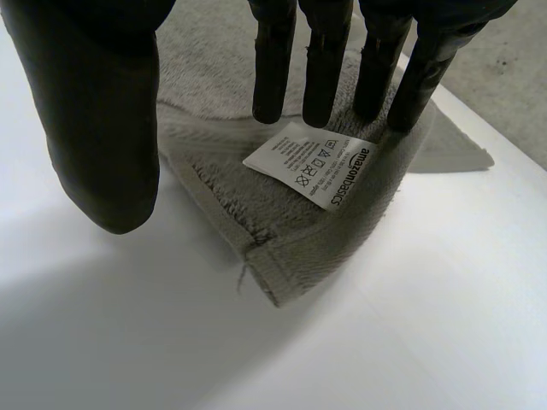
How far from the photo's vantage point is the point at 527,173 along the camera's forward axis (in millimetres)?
455

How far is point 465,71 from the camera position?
56.1 centimetres

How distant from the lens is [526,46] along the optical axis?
50.2cm

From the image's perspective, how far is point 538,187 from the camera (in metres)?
0.43

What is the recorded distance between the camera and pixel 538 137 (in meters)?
0.52

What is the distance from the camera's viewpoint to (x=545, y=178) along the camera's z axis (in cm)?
47.4

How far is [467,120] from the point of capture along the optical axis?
513mm

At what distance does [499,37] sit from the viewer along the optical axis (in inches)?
20.48
